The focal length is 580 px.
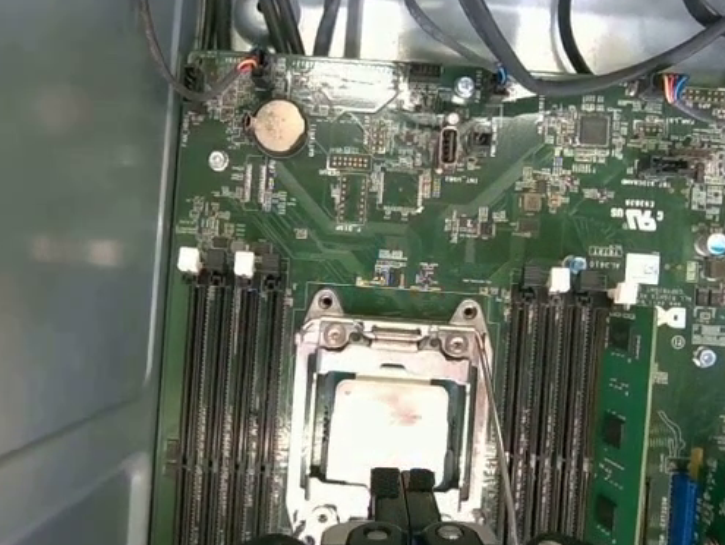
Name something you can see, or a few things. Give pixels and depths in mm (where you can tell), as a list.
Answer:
- cpu cover (381, 339): 220 mm
- thin wire locking lever (504, 469)

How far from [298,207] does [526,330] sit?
10.0cm

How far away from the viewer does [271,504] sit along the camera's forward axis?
226mm

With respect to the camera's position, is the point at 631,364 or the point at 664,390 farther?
the point at 664,390

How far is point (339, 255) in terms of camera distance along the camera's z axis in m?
0.227

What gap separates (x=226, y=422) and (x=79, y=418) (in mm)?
64

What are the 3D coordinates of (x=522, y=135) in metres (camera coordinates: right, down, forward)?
(0.063, -0.054, 0.226)

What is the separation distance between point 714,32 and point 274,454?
0.745ft

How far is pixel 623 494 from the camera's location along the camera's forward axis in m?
0.198

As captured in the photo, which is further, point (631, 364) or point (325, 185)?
point (325, 185)

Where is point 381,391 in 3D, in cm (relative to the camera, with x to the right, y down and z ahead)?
(0.7, 4.5, 21.8)

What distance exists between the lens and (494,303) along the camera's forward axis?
0.225 meters

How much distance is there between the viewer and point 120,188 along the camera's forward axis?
19.0cm

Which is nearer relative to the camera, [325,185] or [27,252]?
[27,252]

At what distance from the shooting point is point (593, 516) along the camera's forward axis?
21.3 centimetres

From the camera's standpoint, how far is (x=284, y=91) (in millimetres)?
229

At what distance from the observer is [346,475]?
0.219 m

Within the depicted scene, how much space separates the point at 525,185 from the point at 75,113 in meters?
0.157
